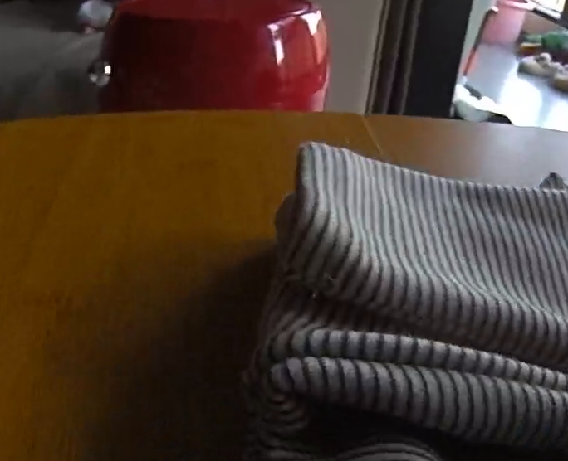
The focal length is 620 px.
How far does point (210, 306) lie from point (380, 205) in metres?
0.076

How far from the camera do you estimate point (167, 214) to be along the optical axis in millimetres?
285

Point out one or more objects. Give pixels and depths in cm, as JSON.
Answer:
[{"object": "wooden table", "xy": [13, 293], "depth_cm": 22.9}, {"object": "striped grey-and-black garment", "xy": [511, 310], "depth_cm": 15.5}]

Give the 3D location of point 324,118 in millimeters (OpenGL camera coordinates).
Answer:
(24, 74, -404)

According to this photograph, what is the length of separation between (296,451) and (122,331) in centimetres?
9.5

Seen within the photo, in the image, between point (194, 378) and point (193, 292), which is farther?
point (193, 292)

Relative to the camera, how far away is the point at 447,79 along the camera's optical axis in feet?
4.967

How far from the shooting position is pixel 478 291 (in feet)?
0.529

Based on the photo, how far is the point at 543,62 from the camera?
9.229 feet

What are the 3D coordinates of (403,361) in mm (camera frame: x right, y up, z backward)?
(28, -31, -144)

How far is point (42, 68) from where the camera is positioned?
0.845 m

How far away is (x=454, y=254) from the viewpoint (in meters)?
0.181

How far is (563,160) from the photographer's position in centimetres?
37.6

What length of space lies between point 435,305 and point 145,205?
174 millimetres

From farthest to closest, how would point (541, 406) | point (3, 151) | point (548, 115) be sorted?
point (548, 115) > point (3, 151) > point (541, 406)

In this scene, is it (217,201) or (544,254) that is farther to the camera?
(217,201)

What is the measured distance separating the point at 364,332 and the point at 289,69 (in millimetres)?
496

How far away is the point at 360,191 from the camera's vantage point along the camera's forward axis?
0.191 meters
